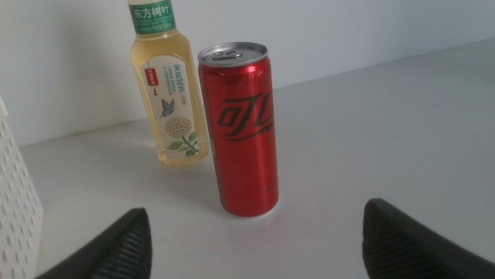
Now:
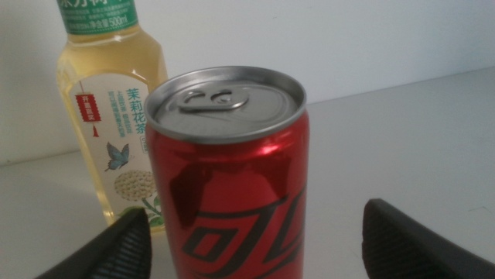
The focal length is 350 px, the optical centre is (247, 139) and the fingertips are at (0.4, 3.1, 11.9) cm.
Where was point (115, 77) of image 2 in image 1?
[167, 58]
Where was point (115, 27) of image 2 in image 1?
[165, 29]
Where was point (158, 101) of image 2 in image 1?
[203, 56]
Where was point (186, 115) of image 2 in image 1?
[216, 60]
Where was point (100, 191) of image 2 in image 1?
[155, 133]
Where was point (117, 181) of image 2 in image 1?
[167, 124]
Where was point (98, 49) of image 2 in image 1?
[156, 42]
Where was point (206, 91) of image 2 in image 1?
[224, 52]
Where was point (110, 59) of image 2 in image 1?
[163, 47]
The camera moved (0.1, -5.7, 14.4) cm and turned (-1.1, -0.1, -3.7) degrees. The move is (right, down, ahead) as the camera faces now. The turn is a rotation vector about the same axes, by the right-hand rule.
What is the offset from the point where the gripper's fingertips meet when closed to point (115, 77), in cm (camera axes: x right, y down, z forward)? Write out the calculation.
Same point in image 1: (167, 58)
Lens distortion: small
Without the rotation = (167, 58) rotated by (1.1, 0.1, 3.7) degrees = (173, 46)
Disparity in x = 173 - 115 = 58 px
Pixels from centre = 173 - 247 = -74 px
Depth = (focal length * move right - pixels from centre * move ahead) / disparity = (350 * 0.1 - (-74) * 14.4) / 58 = (35 - (-1065.6)) / 58 = 1100.6 / 58 = 19.0 cm
Right of the camera = (x - centre x) * depth / focal length = (115 - 247) * 19.0 / 350 = -7.2 cm
Down from the camera = (y - centre y) * depth / focal length = (77 - 139) * 19.0 / 350 = -3.4 cm
From the fingertips = (right, down, depth) - fingertips = (-7.2, -3.4, 19.0) - (0.4, 3.1, 11.9) = (-7.6, -6.5, 7.1) cm
Would closing now pinch that exact spot? no
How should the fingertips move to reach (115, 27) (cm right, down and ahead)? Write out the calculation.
Same point in image 1: (165, 29)
Lens distortion: small
Without the rotation = (165, 29) rotated by (1.1, 0.1, 3.7) degrees = (173, 17)
Disparity in x = 173 - 115 = 58 px
Pixels from centre = 173 - 247 = -74 px
Depth = (focal length * move right - pixels from centre * move ahead) / disparity = (350 * 0.1 - (-74) * 14.4) / 58 = (35 - (-1065.6)) / 58 = 1100.6 / 58 = 19.0 cm
Right of the camera = (x - centre x) * depth / focal length = (115 - 247) * 19.0 / 350 = -7.2 cm
Down from the camera = (y - centre y) * depth / focal length = (27 - 139) * 19.0 / 350 = -6.1 cm
From the fingertips = (right, down, depth) - fingertips = (-7.2, -6.1, 19.0) - (0.4, 3.1, 11.9) = (-7.6, -9.2, 7.1) cm
Would closing now pinch that exact spot? no
